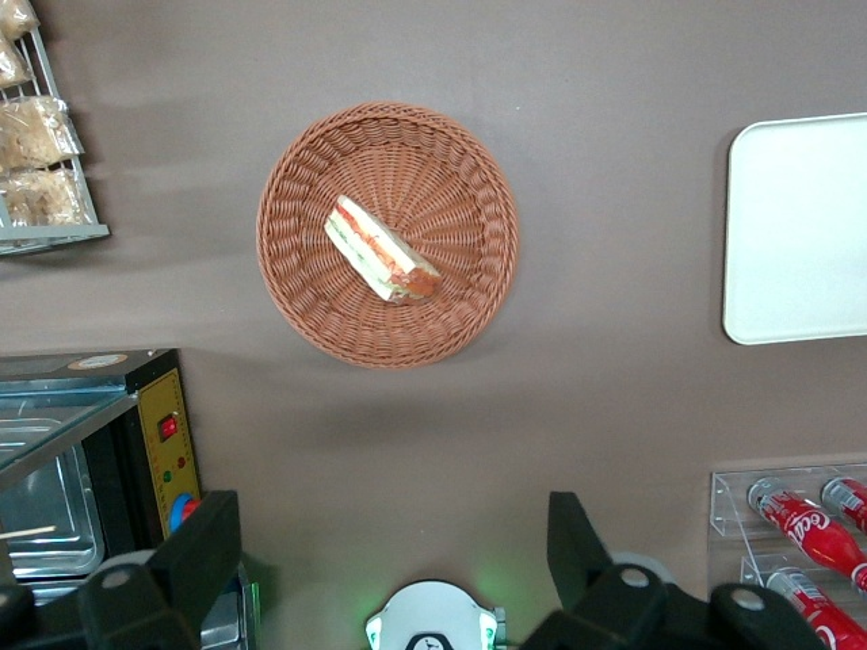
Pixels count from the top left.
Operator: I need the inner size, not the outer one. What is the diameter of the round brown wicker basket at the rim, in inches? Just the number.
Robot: 10.9
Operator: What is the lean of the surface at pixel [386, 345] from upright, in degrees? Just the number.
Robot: 43
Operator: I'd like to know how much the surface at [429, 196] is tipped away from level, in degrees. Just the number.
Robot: 2
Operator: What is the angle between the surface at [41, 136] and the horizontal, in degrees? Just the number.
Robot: 7
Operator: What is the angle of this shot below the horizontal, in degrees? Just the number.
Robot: 78
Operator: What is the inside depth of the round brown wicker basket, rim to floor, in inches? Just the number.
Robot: 1.7
